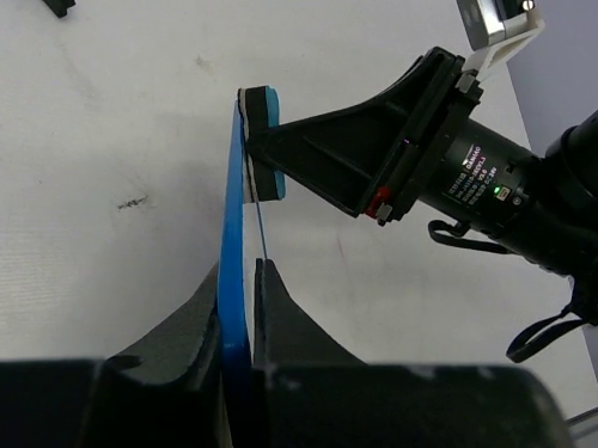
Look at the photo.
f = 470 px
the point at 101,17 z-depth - 409mm.
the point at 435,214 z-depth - 618mm.
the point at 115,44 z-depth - 410mm.
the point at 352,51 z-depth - 606mm.
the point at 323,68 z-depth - 566mm.
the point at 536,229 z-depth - 270mm.
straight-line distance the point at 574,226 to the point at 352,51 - 415mm.
